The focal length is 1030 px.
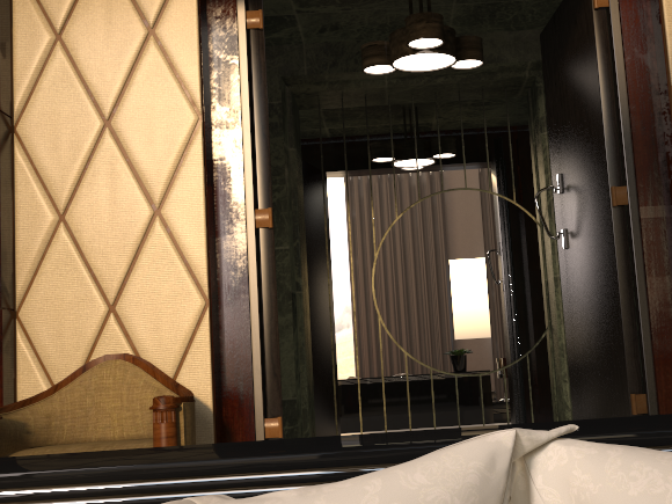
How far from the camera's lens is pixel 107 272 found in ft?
10.6

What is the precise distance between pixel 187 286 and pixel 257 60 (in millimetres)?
815

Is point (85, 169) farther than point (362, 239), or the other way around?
point (362, 239)

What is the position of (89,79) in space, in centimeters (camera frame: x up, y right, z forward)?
(55, -78, 330)

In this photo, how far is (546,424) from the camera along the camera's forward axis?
1107mm

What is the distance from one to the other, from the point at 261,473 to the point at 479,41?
3.50 meters

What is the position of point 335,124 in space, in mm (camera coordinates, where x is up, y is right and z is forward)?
(647, -2, 5206)

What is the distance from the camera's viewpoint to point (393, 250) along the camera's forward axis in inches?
202

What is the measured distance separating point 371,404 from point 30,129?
2.37m

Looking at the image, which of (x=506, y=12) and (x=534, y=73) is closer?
(x=506, y=12)

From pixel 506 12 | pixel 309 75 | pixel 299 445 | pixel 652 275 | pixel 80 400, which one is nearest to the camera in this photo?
pixel 299 445

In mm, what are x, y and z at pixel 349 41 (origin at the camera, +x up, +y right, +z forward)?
(1015, 65, 4919)

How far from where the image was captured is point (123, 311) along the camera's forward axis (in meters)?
3.21

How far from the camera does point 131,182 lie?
128 inches

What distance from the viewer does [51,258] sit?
324 cm

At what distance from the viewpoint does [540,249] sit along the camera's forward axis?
16.7ft

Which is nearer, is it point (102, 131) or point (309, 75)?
point (102, 131)

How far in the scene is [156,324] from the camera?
320 centimetres

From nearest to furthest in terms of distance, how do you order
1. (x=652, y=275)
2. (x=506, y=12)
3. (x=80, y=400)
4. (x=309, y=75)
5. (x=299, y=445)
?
(x=299, y=445), (x=80, y=400), (x=652, y=275), (x=506, y=12), (x=309, y=75)

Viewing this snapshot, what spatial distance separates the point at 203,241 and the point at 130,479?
231 cm

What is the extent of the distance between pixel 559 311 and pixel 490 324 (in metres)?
0.37

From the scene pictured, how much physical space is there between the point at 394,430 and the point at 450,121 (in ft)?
5.15

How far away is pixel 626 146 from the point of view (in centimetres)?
334
